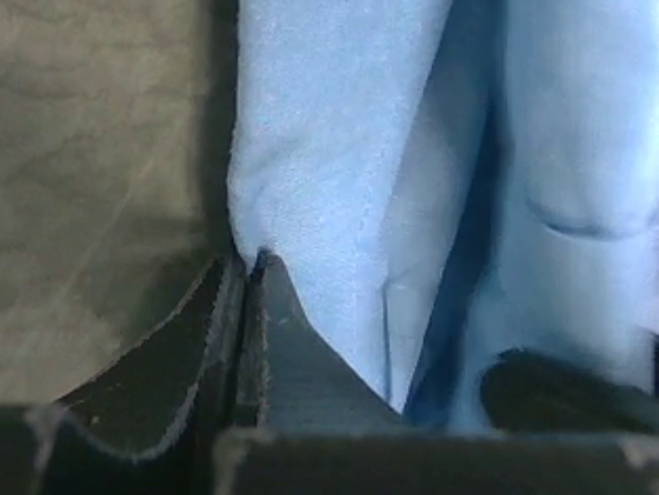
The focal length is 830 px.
distance from camera to the spot at pixel (133,57)? 4.8 inches
What's the depth to the spot at pixel (62,321)? 5.5 inches
Who is nearer to the camera, the spot at pixel (251,329) or the spot at pixel (607,306)? the spot at pixel (251,329)
camera to the spot at pixel (584,177) distance pls 5.3 inches
Give an estimate of the distance between the spot at pixel (133,57) and the spot at pixel (401,165). 2.1 inches
